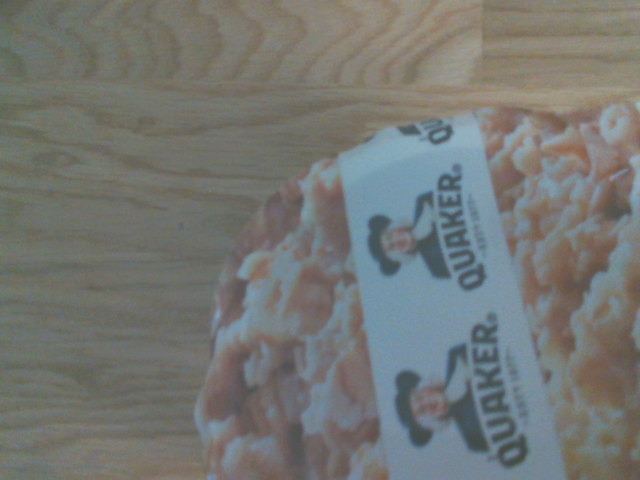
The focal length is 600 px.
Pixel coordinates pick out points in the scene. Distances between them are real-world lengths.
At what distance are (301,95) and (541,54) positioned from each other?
82 mm

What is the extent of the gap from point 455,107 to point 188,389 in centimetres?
12.4

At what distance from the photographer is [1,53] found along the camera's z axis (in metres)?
0.227

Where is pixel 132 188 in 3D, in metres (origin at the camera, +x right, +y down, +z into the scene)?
(-0.063, -0.015, 0.204)

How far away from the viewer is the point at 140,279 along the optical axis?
0.632 feet

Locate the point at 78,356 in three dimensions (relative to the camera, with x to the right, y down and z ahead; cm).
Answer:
(-7.4, 3.7, 18.6)

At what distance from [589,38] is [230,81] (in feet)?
0.406

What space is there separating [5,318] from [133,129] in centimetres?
7.4

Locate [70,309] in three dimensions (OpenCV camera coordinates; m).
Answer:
(-0.079, 0.024, 0.191)

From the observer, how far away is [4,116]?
21.8 cm

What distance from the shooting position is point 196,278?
0.191 metres

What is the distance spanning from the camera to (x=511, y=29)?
21.2cm

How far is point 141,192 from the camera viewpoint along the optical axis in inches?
7.99

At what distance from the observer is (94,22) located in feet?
0.749

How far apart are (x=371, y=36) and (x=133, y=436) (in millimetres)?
153

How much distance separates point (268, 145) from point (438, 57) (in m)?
0.066

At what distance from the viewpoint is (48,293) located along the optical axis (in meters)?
0.194

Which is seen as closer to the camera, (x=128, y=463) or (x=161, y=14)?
(x=128, y=463)

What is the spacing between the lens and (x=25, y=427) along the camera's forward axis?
0.182m
